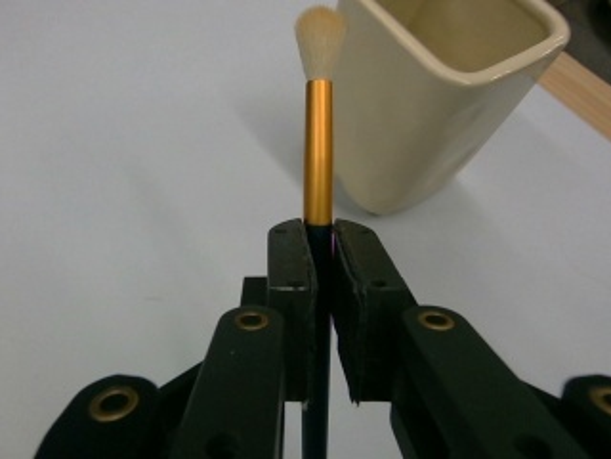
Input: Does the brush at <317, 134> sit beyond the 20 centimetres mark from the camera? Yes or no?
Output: no
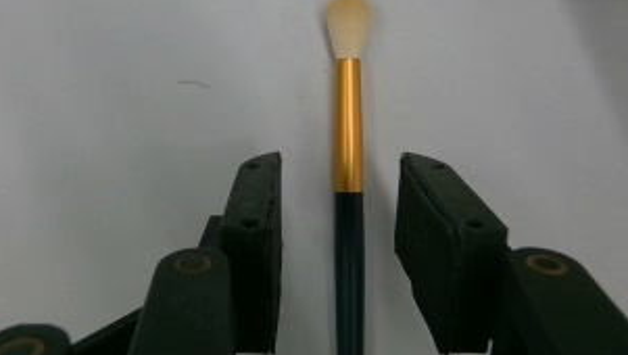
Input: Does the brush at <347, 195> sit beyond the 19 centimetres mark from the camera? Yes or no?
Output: no
